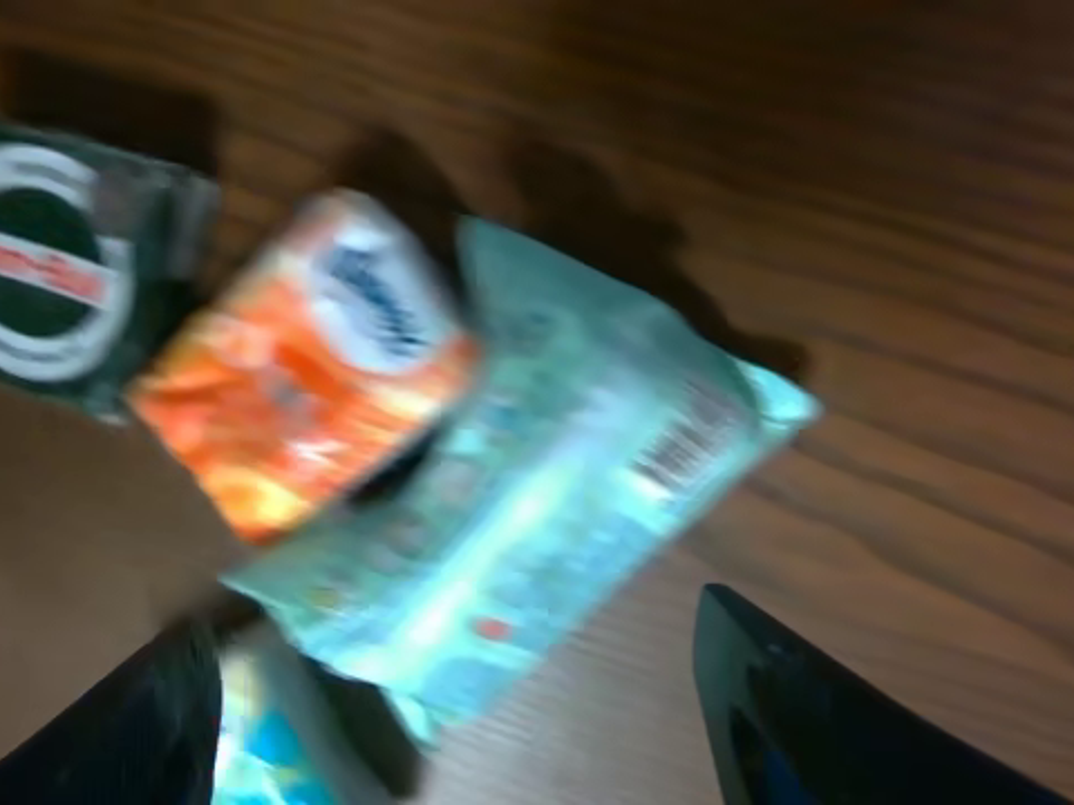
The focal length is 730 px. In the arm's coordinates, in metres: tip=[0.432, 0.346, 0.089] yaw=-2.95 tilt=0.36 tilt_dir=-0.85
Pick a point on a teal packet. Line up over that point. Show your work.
Teal packet: at (533, 515)
Where the gripper would land: (485, 538)
Gap right in the picture ≈ 0.009 m
Gap up in the picture ≈ 0.005 m
Picture right, in the arm's axes = (cos(yaw), sin(yaw)) = (cos(-2.95), sin(-2.95)) = (-0.982, -0.190)
Picture up, in the arm's axes = (-sin(yaw), cos(yaw)) = (0.190, -0.982)
Move = gap right · picture right + gap up · picture up = 0.009 · (-0.982, -0.190) + 0.005 · (0.190, -0.982) = (-0.008, -0.007) m
Target = tip + move = (0.432, 0.346) + (-0.008, -0.007) = (0.424, 0.339) m
Length of the move = √((-0.008)² + (-0.007)²) = 0.011 m
Lined up before moving (within 0.02 m)? 0.011 < 0.02, so yes
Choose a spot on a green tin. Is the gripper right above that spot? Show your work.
Green tin: at (50, 256)
Where the gripper would land: (485, 538)
Gap right in the picture ≈ -0.105 m
Gap up in the picture ≈ 0.059 m
Picture right, in the arm's axes = (cos(yaw), sin(yaw)) = (cos(-2.95), sin(-2.95)) = (-0.982, -0.190)
Picture up, in the arm's axes = (-sin(yaw), cos(yaw)) = (0.190, -0.982)
Move = gap right · picture right + gap up · picture up = -0.105 · (-0.982, -0.190) + 0.059 · (0.190, -0.982) = (0.114, -0.038) m
Target = tip + move = (0.432, 0.346) + (0.114, -0.038) = (0.546, 0.308) m
Length of the move = √(0.114² + (-0.038)²) = 0.120 m
Lined up (within 0.02 m)? 0.120 ≥ 0.02, so no
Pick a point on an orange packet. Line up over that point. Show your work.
Orange packet: at (294, 367)
Where the gripper would land: (485, 538)
Gap right in the picture ≈ -0.043 m
Gap up in the picture ≈ 0.034 m
Picture right, in the arm's axes = (cos(yaw), sin(yaw)) = (cos(-2.95), sin(-2.95)) = (-0.982, -0.190)
Picture up, in the arm's axes = (-sin(yaw), cos(yaw)) = (0.190, -0.982)
Move = gap right · picture right + gap up · picture up = -0.043 · (-0.982, -0.190) + 0.034 · (0.190, -0.982) = (0.049, -0.025) m
Target = tip + move = (0.432, 0.346) + (0.049, -0.025) = (0.481, 0.321) m
Length of the move = √(0.049² + (-0.025)²) = 0.055 m
Lined up before moving (within 0.02 m)? 0.055 ≥ 0.02, so no
